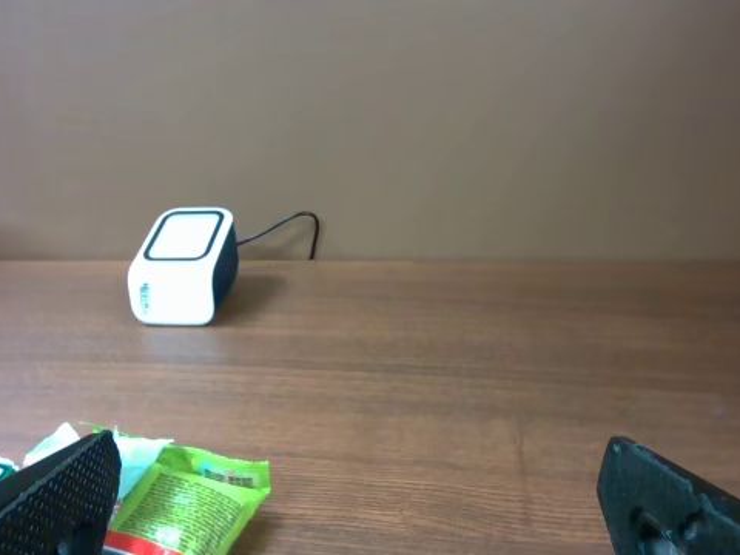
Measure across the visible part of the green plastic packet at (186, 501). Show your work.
True span ≈ 6.9 cm
Edge pixels: (127, 497), (257, 506)
Apparent span = sqrt((257 - 127)^2 + (506 - 497)^2) = 130 px
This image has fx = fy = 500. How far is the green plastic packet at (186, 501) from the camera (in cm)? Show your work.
Distance from the camera = focal length * true span / apparent span = 500 * 6.9 / 130 = 26.5 cm
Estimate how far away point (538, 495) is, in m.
0.304
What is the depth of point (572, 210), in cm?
58.3
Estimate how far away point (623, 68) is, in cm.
51.2
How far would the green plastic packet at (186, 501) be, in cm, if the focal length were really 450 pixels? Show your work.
Distance from the camera = focal length * true span / apparent span = 450 * 6.9 / 130 = 23.9 cm
